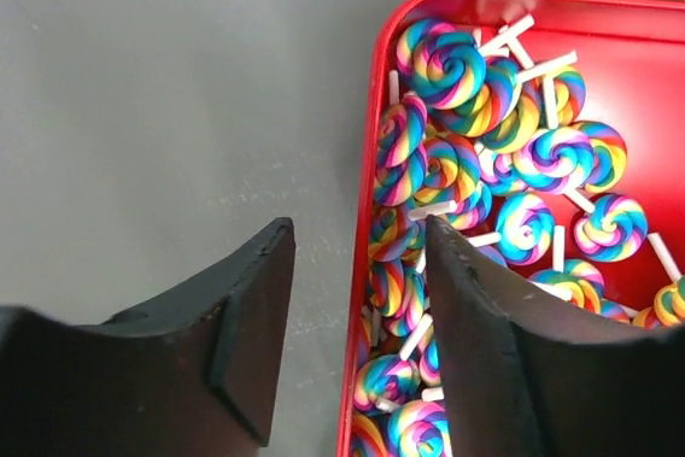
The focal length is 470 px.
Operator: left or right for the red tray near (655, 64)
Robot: right
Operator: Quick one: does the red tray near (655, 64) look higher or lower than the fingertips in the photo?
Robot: higher
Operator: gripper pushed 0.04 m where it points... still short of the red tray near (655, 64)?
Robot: yes
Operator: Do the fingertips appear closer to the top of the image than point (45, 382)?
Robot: yes
